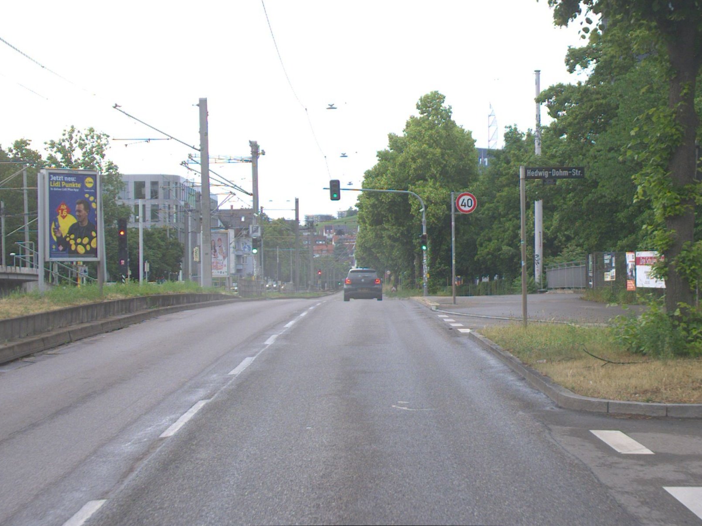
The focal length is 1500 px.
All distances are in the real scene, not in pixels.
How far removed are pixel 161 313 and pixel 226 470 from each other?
24.1 metres

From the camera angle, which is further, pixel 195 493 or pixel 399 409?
pixel 399 409

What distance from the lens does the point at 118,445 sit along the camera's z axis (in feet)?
37.7

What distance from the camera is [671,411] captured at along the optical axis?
1299 centimetres

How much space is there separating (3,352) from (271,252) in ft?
190

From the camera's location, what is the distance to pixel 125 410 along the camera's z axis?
13974mm

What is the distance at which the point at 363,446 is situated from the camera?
437 inches

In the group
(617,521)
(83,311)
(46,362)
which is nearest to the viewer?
(617,521)

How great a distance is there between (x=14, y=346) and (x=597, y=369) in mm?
8290

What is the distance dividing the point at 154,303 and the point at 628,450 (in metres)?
24.9

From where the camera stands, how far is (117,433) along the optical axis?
1215 cm

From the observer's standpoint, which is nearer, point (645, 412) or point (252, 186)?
point (645, 412)

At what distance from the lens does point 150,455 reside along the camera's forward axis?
10601 mm

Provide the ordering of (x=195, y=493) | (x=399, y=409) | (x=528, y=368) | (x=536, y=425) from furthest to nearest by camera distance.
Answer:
1. (x=528, y=368)
2. (x=399, y=409)
3. (x=536, y=425)
4. (x=195, y=493)

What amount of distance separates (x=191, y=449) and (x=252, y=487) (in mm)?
1590

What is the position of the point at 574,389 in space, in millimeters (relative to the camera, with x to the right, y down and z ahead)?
(2129, 1203, 14336)

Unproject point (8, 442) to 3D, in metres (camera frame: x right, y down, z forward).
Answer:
(-2.64, 1.37, 11.64)

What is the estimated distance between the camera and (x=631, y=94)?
40.8m

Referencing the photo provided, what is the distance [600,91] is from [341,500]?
3889 centimetres

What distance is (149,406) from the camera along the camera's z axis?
14.2 m

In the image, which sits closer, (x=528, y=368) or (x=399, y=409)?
(x=399, y=409)

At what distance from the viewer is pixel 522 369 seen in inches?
716

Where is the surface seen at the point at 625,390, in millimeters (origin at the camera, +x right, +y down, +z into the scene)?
(2564, 1179, 13997)
